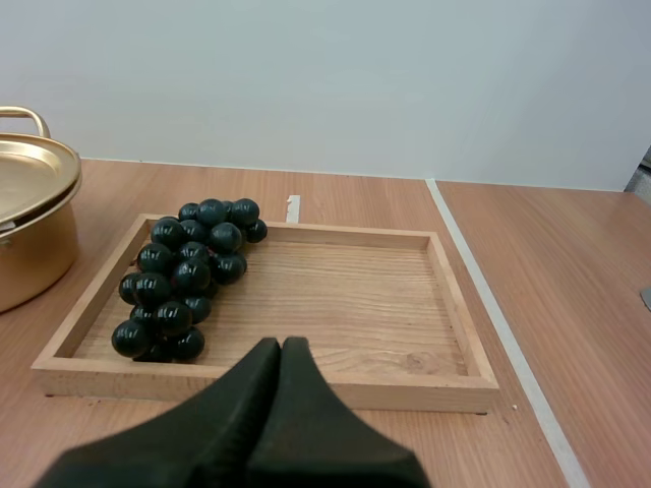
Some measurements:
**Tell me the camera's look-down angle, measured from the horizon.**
36°

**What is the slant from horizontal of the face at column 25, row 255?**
75°

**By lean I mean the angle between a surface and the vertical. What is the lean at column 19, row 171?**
85°

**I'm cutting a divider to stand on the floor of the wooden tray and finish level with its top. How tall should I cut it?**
1.5 cm

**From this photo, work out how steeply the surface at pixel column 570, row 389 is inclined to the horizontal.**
0°

